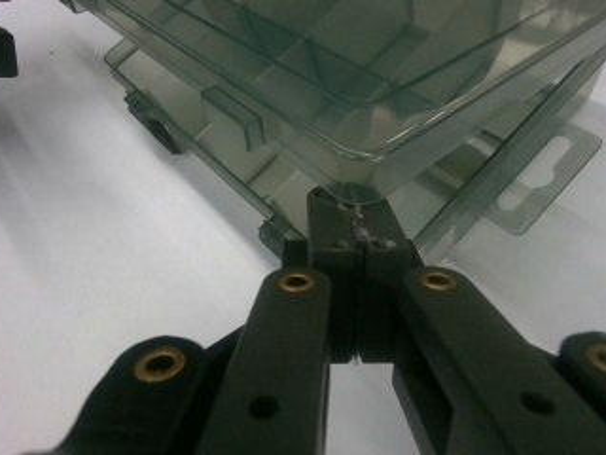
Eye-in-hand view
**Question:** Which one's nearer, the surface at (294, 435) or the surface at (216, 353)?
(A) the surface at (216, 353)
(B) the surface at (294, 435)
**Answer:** (B) the surface at (294, 435)

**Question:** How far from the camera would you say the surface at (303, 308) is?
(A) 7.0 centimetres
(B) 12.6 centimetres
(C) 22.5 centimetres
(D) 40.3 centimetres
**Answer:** (A) 7.0 centimetres

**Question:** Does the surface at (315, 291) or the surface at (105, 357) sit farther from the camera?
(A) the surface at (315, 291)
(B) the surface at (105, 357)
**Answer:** (B) the surface at (105, 357)

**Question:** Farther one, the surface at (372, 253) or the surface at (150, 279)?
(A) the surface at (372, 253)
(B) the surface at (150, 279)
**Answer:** (B) the surface at (150, 279)

